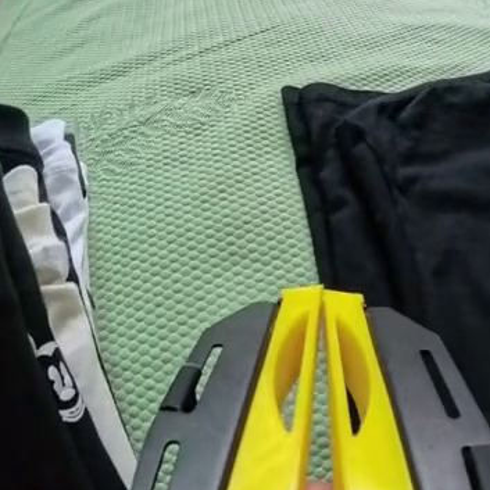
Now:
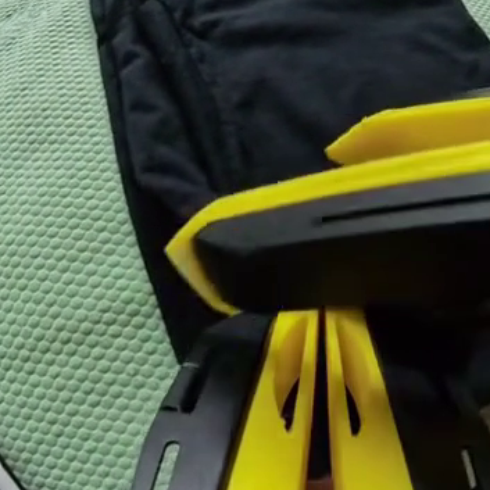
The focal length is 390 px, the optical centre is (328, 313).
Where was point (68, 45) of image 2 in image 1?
[265, 154]
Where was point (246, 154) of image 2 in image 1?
[439, 324]
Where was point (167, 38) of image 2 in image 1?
[380, 193]
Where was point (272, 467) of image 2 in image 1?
moved
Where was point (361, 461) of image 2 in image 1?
moved
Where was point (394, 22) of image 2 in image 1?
out of view
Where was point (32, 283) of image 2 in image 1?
hidden
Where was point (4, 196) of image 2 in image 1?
[203, 303]
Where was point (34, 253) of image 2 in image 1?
hidden
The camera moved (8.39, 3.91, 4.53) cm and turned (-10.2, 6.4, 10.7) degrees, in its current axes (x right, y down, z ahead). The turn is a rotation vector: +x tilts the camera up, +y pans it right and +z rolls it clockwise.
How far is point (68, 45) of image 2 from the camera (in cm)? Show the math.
Match in image 1: (265, 154)
Lens distortion: too large to triangulate
Depth ≈ 20.7 cm
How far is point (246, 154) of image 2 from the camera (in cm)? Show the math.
Match in image 1: (439, 324)
Lens distortion: too large to triangulate
Depth ≈ 20.0 cm
